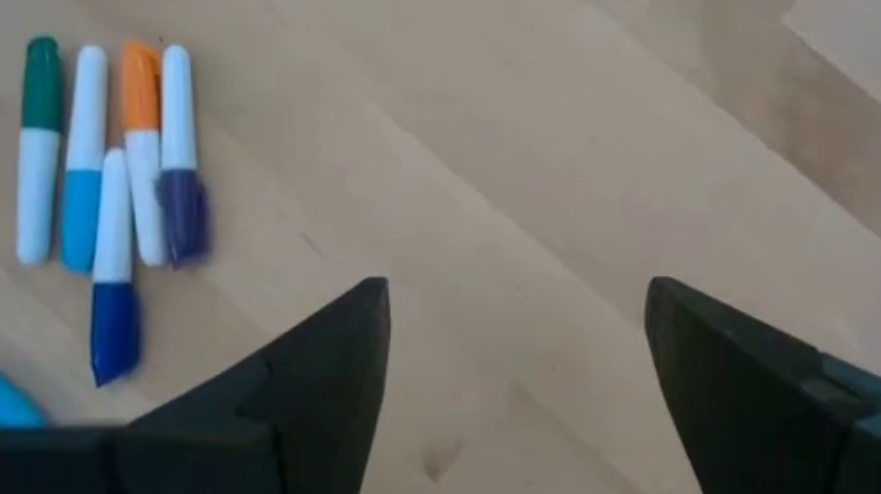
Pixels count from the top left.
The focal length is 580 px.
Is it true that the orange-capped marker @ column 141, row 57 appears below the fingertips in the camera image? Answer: No.
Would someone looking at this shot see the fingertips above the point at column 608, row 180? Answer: No.
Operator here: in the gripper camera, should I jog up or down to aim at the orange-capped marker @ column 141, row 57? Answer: Up.
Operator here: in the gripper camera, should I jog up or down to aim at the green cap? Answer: Up.
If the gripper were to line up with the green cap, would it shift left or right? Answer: Left.
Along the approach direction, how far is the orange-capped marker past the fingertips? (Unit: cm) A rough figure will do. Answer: 13 centimeters.
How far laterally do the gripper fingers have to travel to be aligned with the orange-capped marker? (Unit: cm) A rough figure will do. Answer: Left: 14 centimeters.
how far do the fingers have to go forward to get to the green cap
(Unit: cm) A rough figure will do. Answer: 12 centimeters.
